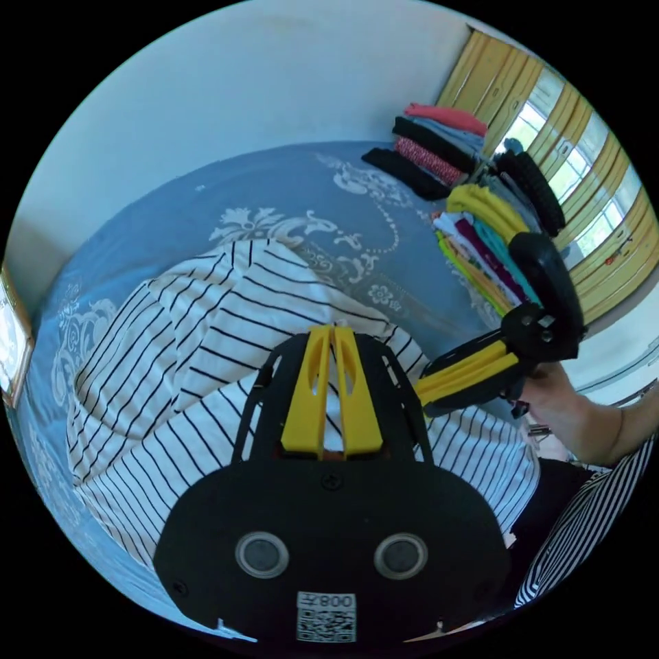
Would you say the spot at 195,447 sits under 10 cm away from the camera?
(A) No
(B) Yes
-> (A)
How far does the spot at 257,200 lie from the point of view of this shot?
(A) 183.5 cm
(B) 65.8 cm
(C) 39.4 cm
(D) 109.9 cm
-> (C)
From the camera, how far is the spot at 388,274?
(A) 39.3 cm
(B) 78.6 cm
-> (A)
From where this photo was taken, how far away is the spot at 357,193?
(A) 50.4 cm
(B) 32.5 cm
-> (A)
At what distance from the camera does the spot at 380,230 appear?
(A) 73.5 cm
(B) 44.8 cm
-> (B)
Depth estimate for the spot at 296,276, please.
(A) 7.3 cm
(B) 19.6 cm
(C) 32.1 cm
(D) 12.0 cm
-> (C)
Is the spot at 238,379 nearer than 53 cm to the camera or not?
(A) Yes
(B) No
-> (A)
